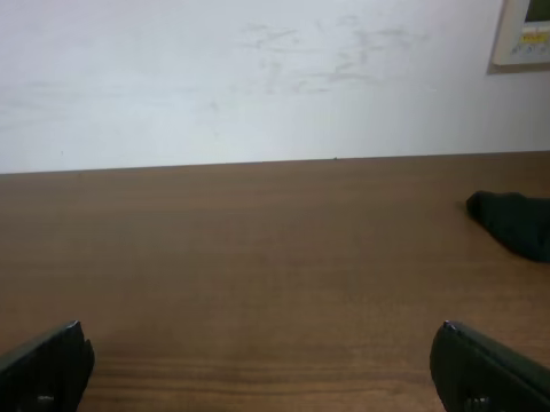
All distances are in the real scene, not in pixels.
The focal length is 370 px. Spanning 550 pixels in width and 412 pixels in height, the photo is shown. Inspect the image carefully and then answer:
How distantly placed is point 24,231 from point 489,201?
57.2 cm

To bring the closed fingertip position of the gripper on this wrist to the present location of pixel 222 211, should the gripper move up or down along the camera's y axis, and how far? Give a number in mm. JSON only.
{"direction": "up", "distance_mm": 28}

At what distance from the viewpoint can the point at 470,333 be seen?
84 millimetres

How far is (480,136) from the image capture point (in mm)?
614

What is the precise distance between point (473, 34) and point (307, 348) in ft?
1.637

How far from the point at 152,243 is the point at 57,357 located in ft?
1.194

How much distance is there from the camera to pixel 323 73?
1.827ft

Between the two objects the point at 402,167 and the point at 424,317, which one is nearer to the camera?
the point at 424,317

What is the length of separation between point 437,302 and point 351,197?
203 millimetres

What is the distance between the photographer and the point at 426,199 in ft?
1.629

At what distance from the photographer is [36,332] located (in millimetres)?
316

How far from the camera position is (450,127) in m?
0.605

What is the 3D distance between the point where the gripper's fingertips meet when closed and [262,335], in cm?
22.7

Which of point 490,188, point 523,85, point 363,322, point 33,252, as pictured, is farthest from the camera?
point 523,85

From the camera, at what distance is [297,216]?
47.0 cm

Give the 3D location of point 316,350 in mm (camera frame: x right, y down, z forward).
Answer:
(33, 114, 295)

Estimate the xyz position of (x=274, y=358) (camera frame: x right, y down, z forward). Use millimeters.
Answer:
(-1, 119, 289)

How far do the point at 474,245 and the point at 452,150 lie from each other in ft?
0.872

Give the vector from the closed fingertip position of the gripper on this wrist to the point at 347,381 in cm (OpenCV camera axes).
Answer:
(5.7, 9.3, 17.7)

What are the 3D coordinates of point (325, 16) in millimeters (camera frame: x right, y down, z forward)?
(71, -264, 517)

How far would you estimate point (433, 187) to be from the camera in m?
0.528

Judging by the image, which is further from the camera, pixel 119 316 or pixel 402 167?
pixel 402 167

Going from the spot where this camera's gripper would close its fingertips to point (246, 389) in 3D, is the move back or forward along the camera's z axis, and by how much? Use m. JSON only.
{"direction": "forward", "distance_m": 0.173}

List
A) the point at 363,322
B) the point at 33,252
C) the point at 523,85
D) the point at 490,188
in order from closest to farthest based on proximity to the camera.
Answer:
the point at 363,322 < the point at 33,252 < the point at 490,188 < the point at 523,85

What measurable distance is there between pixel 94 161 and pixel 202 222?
0.280m

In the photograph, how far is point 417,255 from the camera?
0.396 metres
